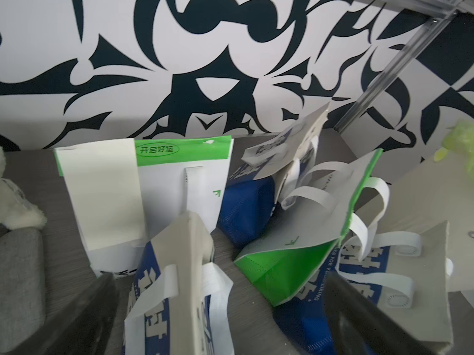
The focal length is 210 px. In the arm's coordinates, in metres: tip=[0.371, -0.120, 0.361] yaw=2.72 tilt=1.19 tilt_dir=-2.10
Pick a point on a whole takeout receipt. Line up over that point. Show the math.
Whole takeout receipt: at (102, 193)
Where the gripper would land: (184, 317)
Gap right in the image ≈ -0.099 m
Gap up in the image ≈ 0.111 m
Image right, in the arm's axes = (cos(yaw), sin(yaw)) = (cos(2.72), sin(2.72)) = (-0.912, 0.409)
Image up, in the arm's axes = (-sin(yaw), cos(yaw)) = (-0.409, -0.912)
Move = gap right × image right + gap up × image up = -0.099 × (-0.912, 0.409) + 0.111 × (-0.409, -0.912) = (0.045, -0.142) m
Goal = tip + move = (0.371, -0.120) + (0.045, -0.142) = (0.416, -0.262) m
Distance to move = √(0.045² + (-0.142)²) = 0.149 m
Lined up to begin with (within 0.02 m)? 0.149 ≥ 0.02, so no
